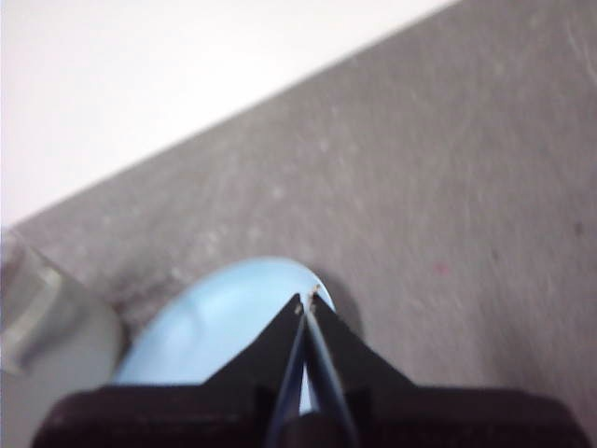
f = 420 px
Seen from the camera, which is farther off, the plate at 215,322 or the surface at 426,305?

the plate at 215,322

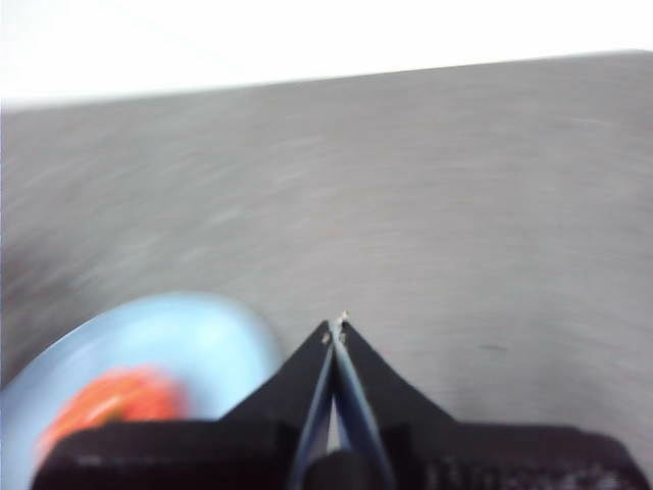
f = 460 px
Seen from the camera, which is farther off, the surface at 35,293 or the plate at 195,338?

the surface at 35,293

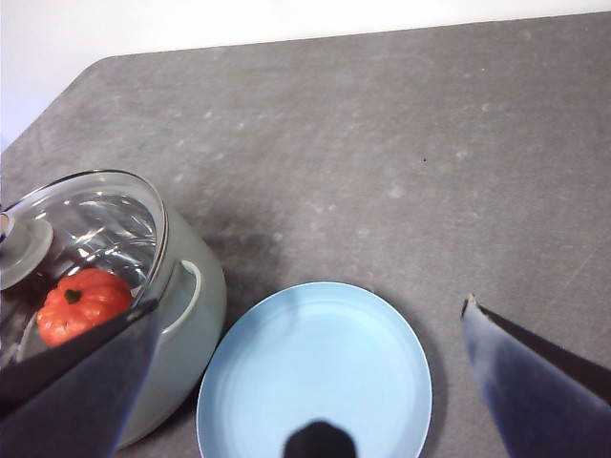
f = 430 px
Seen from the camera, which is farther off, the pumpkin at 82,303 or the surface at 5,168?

the surface at 5,168

